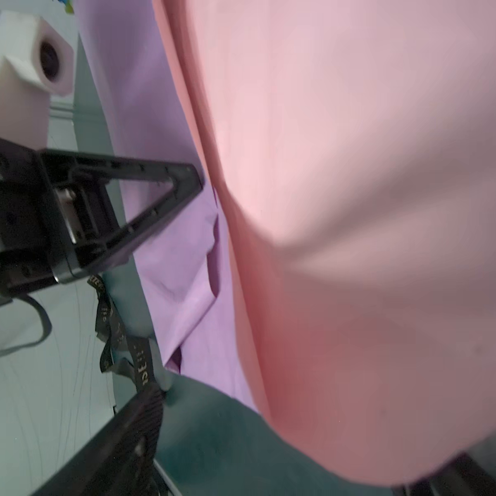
What translation, sideways and vertical only, points the jaws at the pink underside at (x=419, y=172) in centimeters?
=> Right 4.3 cm, up 6.9 cm
Along the line the hand is pointing, how far ahead of the fingertips does the pink underside at (x=419, y=172) lie in centimeters?
=> 1.3 cm
